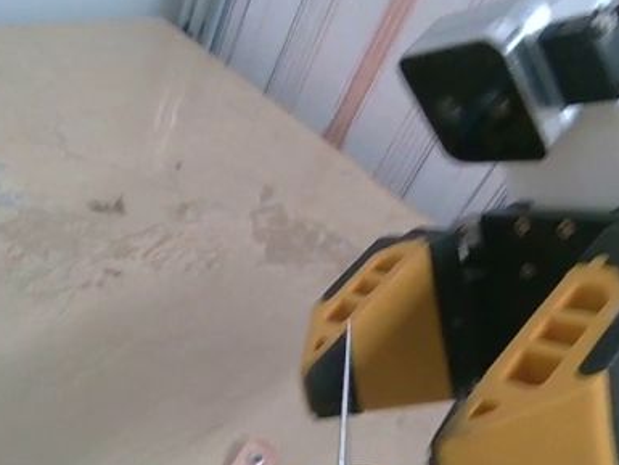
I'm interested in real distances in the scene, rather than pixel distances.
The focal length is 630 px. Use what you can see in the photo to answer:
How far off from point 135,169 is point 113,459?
0.935ft

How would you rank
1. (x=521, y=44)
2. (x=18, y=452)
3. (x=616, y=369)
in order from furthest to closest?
(x=18, y=452) → (x=521, y=44) → (x=616, y=369)

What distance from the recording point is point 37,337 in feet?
1.272

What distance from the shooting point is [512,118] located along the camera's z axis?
0.588ft

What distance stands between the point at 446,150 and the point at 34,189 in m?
0.382

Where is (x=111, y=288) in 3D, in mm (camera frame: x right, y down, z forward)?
(-138, 40, 442)

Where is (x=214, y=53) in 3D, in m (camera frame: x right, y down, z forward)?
(-0.132, -0.248, 0.895)

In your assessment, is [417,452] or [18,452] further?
[417,452]

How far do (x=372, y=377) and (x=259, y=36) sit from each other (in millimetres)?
727

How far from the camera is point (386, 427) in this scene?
0.445 meters

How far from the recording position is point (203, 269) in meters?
0.495

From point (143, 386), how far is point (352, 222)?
1.009 feet

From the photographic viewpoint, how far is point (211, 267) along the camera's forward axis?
50.0 centimetres

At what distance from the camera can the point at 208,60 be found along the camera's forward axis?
792 mm

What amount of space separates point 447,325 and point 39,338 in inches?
11.02

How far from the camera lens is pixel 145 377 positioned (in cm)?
39.6

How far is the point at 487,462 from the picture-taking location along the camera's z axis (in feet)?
0.434

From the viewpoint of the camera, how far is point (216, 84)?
750 millimetres

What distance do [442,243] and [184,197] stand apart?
384 mm

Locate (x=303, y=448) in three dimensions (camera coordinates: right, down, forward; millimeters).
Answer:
(-4, 141, 402)

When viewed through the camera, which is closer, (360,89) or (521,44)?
(521,44)

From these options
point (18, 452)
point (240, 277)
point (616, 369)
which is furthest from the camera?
point (240, 277)

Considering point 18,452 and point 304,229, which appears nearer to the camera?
point 18,452
